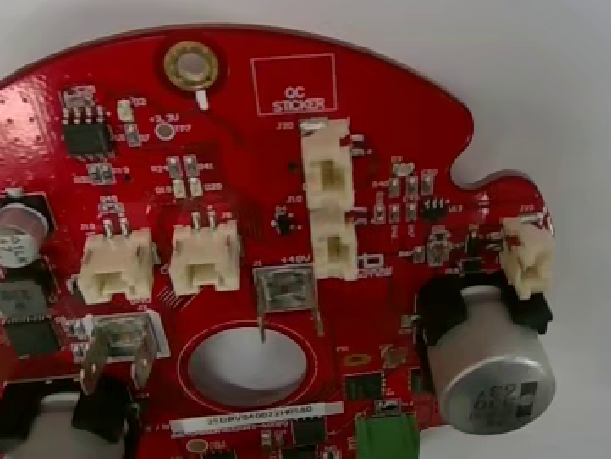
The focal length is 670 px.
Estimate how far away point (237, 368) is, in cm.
10.4
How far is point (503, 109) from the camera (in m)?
0.097
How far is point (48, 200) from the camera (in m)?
0.082
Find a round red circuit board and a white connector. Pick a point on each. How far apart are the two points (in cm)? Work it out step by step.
Round red circuit board: at (241, 148), depth ≈ 8.0 cm
White connector: at (105, 268), depth ≈ 8.3 cm
Offset across the image ≈ 2.3 cm
Depth offset = 8.3 - 8.0 = 0.3 cm
Total distance = √(offset across the image² + depth offset²) = √(2.3² + 0.3²) = 2.3 cm
